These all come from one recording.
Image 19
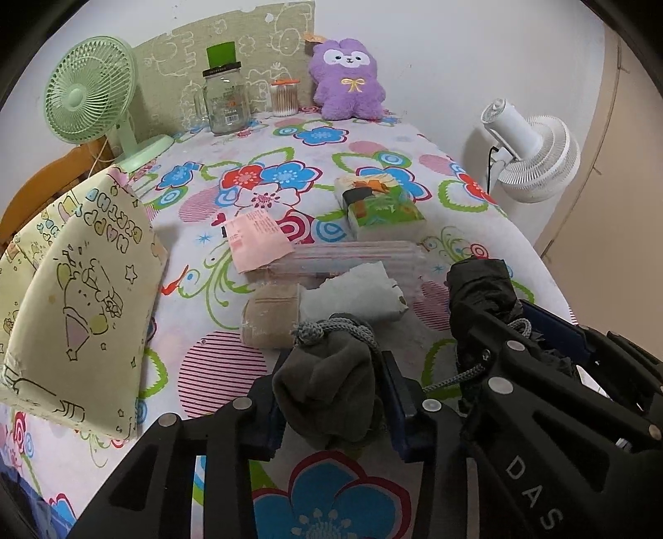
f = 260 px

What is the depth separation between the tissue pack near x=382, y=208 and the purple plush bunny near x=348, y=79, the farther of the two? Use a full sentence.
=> How much farther the purple plush bunny near x=348, y=79 is than the tissue pack near x=382, y=208 from the camera: 166 mm.
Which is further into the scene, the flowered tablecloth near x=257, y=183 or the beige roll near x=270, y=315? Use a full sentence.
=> Ranking the flowered tablecloth near x=257, y=183 and the beige roll near x=270, y=315 by depth, the farther comes out as the flowered tablecloth.
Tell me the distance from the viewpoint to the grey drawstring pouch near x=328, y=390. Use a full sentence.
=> The grey drawstring pouch near x=328, y=390 appears at a camera distance of 76 mm.
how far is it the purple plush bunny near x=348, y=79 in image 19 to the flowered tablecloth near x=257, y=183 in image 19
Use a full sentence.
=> As the crow flies, the purple plush bunny near x=348, y=79 in image 19 to the flowered tablecloth near x=257, y=183 in image 19 is 299 mm.
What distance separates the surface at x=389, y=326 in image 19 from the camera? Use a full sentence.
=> Looking through the camera, the surface at x=389, y=326 in image 19 is about 149 mm away.
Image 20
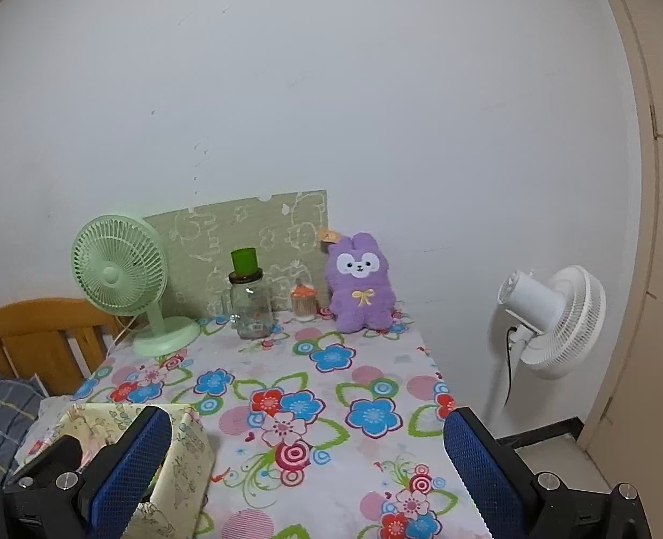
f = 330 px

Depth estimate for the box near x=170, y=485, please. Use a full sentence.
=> As far as I can tell, the box near x=170, y=485 is 228 mm from the camera.
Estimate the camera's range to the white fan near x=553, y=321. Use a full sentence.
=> Along the camera's viewing axis, the white fan near x=553, y=321 is 632 mm out.
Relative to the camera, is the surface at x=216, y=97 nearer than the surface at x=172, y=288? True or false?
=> true
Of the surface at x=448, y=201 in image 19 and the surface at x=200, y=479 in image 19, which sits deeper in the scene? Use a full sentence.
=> In terms of distance to the camera, between the surface at x=448, y=201 in image 19 and the surface at x=200, y=479 in image 19 the larger belongs to the surface at x=448, y=201 in image 19.
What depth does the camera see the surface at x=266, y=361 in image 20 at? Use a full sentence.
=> From where the picture was taken, the surface at x=266, y=361 in image 20 is about 586 mm away.
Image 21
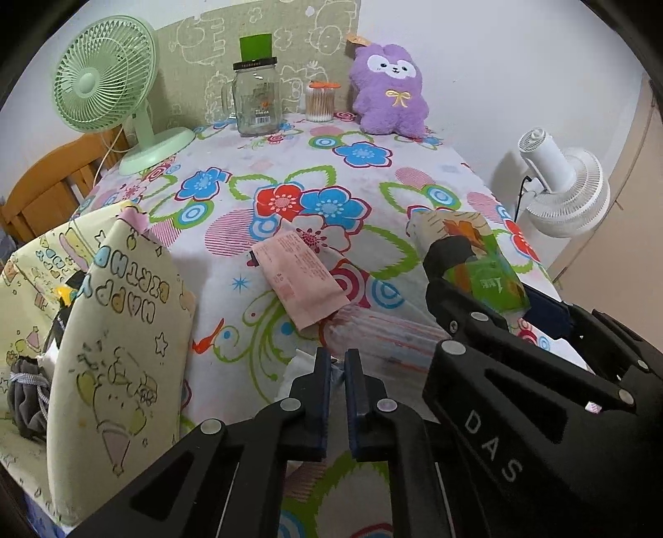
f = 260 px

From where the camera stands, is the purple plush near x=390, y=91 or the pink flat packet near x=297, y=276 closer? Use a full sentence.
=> Comparing the purple plush near x=390, y=91 and the pink flat packet near x=297, y=276, the smaller distance from the camera belongs to the pink flat packet.
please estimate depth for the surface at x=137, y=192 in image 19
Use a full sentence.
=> The distance from the camera to the surface at x=137, y=192 in image 19 comes out to 272 mm.
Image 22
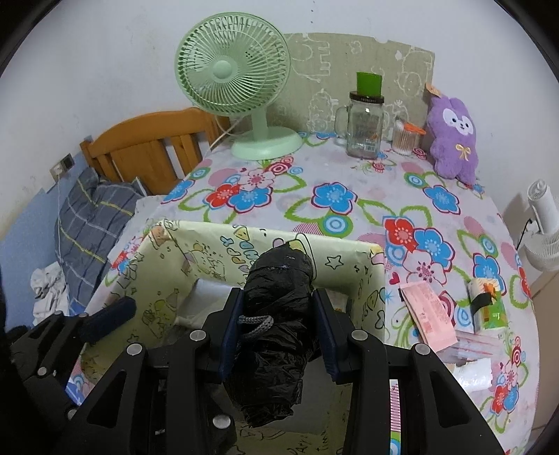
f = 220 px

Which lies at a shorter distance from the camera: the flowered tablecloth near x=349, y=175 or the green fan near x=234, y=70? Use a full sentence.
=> Checking the flowered tablecloth near x=349, y=175 against the green fan near x=234, y=70, the one with less depth is the green fan.
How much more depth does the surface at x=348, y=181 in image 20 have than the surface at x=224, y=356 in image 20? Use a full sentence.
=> Subtracting the depth of the surface at x=224, y=356 in image 20 from that of the surface at x=348, y=181 in image 20 gives 119 mm.
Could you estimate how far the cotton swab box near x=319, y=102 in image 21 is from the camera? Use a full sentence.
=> Along the camera's viewing axis, the cotton swab box near x=319, y=102 in image 21 is 369 mm out.
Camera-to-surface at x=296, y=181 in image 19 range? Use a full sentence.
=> Relative to the camera, the surface at x=296, y=181 in image 19 sits at a depth of 248 mm.
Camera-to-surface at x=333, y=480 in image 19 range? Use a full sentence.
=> From where the picture was taken, the surface at x=333, y=480 in image 19 is about 98 mm away.
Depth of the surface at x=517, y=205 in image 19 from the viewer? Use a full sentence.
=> The camera sees the surface at x=517, y=205 in image 19 at a depth of 820 mm.
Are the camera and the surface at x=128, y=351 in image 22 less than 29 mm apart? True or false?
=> false
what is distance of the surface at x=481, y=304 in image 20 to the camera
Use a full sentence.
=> The scene depth at the surface at x=481, y=304 in image 20 is 836 mm.
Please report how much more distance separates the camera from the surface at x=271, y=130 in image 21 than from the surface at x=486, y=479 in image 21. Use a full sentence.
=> Along the optical axis, the surface at x=271, y=130 in image 21 is offset behind the surface at x=486, y=479 in image 21 by 319 mm.
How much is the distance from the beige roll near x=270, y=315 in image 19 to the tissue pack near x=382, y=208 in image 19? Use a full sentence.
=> The distance of the beige roll near x=270, y=315 in image 19 from the tissue pack near x=382, y=208 in image 19 is about 109 mm.
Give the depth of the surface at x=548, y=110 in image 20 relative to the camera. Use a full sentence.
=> As far as I can tell, the surface at x=548, y=110 in image 20 is 689 mm from the camera.
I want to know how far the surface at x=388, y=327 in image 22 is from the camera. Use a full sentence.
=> In camera coordinates, the surface at x=388, y=327 in image 22 has a depth of 187 mm.
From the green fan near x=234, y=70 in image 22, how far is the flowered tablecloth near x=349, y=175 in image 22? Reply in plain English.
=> Straight-line distance, the green fan near x=234, y=70 in image 22 to the flowered tablecloth near x=349, y=175 in image 22: 276 mm.
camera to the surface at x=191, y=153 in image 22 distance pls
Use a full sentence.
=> Looking through the camera, the surface at x=191, y=153 in image 22 is about 653 mm away.
